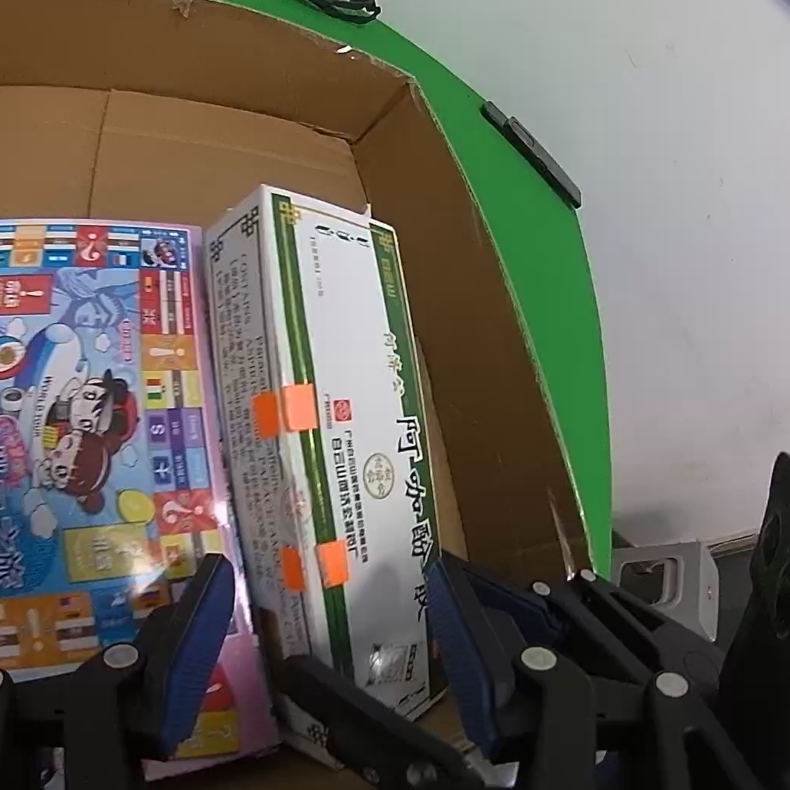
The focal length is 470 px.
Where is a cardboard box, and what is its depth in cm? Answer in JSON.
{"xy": [312, 330], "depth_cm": 13.2}
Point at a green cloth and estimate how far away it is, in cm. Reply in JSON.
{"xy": [538, 237], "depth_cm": 44.8}
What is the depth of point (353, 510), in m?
0.13
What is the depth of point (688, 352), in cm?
82.7
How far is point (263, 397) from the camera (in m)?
0.13
